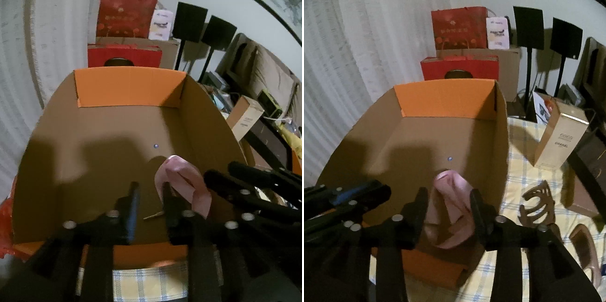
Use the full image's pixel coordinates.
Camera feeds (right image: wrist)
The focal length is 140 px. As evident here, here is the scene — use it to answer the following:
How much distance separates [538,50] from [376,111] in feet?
3.26

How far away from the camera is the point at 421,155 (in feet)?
0.87

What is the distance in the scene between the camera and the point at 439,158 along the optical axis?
0.26 meters

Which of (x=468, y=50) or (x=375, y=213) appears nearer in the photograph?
(x=375, y=213)

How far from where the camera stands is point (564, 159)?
0.18 m

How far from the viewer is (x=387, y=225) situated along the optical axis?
67 mm

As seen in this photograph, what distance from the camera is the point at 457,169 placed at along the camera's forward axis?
0.24 m

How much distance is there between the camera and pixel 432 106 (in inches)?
12.30

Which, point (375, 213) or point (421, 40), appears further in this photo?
point (421, 40)

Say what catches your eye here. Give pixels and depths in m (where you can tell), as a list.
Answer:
- brown comb (584, 246)
- soft pink folded cloth (449, 208): 0.187 m
- tall gold perfume carton (558, 139): 0.160 m
- white curtain (324, 69)
- yellow-and-blue checked tablecloth (523, 167): 0.225 m

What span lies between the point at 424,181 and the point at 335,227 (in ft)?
0.58

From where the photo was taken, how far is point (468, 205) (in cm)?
17.9

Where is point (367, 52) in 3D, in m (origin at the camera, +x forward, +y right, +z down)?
(0.225, -0.198, -0.230)

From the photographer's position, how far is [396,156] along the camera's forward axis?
272 millimetres

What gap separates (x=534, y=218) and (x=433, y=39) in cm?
69.7

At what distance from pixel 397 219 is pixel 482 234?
50 millimetres

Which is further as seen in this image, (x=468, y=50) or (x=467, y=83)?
(x=468, y=50)

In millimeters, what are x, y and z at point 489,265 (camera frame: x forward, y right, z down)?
(136, 47, 146)
